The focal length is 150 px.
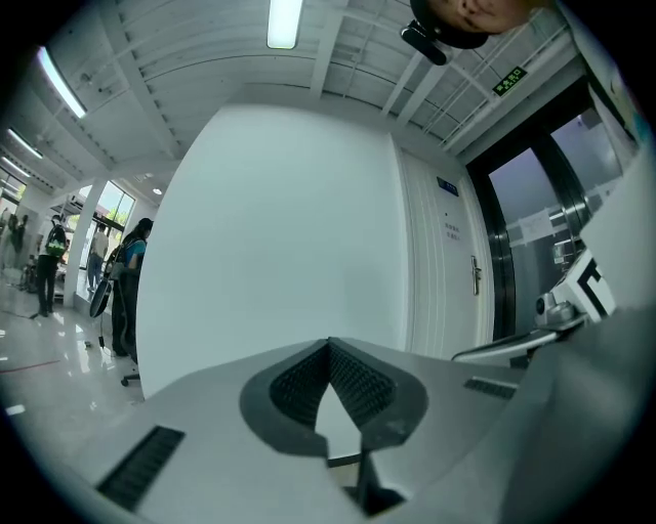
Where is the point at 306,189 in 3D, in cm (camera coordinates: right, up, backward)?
(-11.8, 40.1, -79.7)

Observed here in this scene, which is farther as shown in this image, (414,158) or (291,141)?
(414,158)

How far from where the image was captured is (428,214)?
103.2 centimetres

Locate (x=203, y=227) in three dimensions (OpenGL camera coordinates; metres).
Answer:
(-0.618, 0.174, -0.633)

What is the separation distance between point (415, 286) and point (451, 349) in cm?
66.5

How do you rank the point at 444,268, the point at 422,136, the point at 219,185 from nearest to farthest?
the point at 219,185, the point at 444,268, the point at 422,136

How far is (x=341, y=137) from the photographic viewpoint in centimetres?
94.1

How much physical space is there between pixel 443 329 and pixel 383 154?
4.507ft

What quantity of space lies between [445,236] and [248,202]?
1.377 meters

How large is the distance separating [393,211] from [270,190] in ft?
2.422

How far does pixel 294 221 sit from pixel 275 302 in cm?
40.0

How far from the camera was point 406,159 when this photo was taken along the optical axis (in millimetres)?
1086

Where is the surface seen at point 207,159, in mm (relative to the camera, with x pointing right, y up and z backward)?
(-737, 634, -693)

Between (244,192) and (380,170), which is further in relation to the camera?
(380,170)

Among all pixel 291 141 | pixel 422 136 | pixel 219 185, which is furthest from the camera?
pixel 422 136

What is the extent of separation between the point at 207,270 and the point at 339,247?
649mm

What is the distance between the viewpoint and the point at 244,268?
2.140ft

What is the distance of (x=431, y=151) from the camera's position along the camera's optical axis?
123.1cm

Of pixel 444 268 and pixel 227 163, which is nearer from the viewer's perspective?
pixel 227 163

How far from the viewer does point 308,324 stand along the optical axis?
67.3cm

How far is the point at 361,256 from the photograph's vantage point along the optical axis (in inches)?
31.47

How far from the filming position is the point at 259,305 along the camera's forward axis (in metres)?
0.640

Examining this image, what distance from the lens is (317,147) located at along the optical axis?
87.1 cm
